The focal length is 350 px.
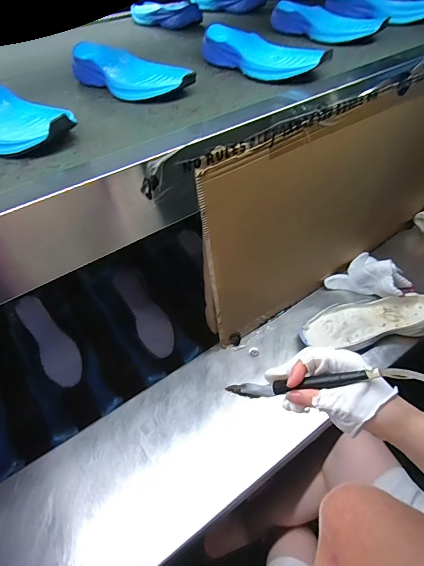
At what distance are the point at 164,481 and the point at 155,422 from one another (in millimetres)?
94

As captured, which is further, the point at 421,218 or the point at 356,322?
the point at 421,218

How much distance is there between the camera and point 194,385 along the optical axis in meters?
0.65

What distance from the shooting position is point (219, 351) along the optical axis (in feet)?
2.29

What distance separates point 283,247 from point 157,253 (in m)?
0.36

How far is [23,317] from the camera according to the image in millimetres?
752

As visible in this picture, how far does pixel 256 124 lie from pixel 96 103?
25.1 centimetres

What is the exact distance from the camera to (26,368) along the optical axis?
737 millimetres

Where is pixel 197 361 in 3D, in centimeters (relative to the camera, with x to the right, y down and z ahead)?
(-3.0, 15.4, 69.1)

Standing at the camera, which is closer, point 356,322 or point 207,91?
point 207,91

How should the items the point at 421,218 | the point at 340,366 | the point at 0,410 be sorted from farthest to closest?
the point at 421,218 > the point at 0,410 > the point at 340,366

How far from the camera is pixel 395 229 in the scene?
0.90 metres

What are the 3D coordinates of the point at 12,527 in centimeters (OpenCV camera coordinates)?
(-29.7, 36.4, 52.0)

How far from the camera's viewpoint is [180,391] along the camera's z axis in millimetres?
645

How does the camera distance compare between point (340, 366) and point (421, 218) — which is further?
point (421, 218)

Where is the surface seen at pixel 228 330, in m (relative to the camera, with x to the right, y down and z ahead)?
(0.032, 0.091, 0.673)

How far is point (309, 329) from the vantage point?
0.69m

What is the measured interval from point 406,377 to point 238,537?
0.64m

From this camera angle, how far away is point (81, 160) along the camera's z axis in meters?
0.39

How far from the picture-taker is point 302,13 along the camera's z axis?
684 mm

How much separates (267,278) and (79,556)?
546 millimetres

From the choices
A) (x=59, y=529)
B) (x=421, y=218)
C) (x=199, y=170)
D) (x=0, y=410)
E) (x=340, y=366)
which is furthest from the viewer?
(x=421, y=218)

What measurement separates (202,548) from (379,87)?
3.172 feet
